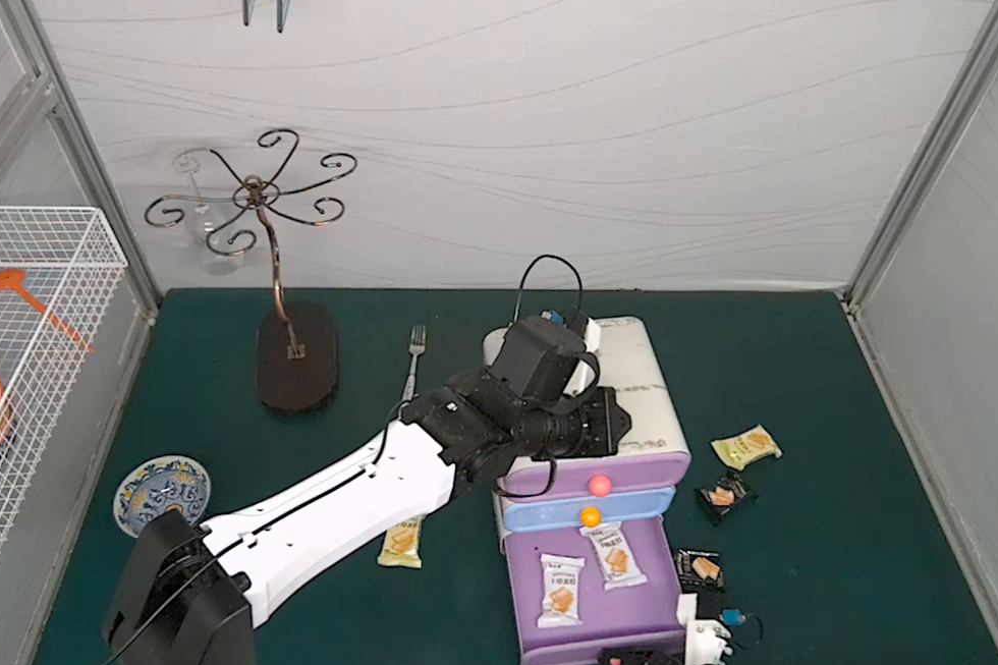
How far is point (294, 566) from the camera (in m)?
0.475
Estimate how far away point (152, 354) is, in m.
1.154
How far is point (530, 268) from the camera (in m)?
0.616
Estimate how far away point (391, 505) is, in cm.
52.2
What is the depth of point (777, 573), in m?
0.920
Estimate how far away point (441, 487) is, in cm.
56.3
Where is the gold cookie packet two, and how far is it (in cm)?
(739, 451), 103.1 cm
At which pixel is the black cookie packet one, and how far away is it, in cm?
(715, 503), 98.4 cm
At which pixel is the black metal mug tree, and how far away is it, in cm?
(295, 351), 112.9 cm
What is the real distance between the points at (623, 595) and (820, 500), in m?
0.315
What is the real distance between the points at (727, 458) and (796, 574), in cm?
17.5
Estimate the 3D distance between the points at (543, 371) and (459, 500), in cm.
12.4
